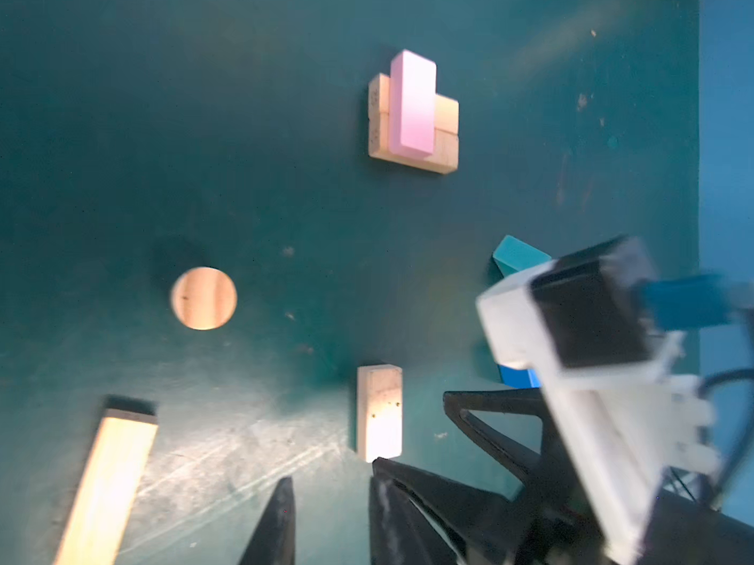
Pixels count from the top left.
Q: After a left-right flip of the image, is the pink bar to the right or left of the tan cylinder @ (203, 299)?
A: left
Q: If each object's y is its pixel distance from the top edge of the image, which is farther from zero, the pink bar or the tan cylinder @ (203, 299)?
A: the tan cylinder
Q: If this image were mirrored left-to-right, would the pink bar then be to the right or left of the tan cylinder @ (203, 299)?
A: left
Q: Which of the tan cylinder @ (203, 299) or the pink bar would a wiper moving downward from the image's top border reach sooner?
A: the pink bar
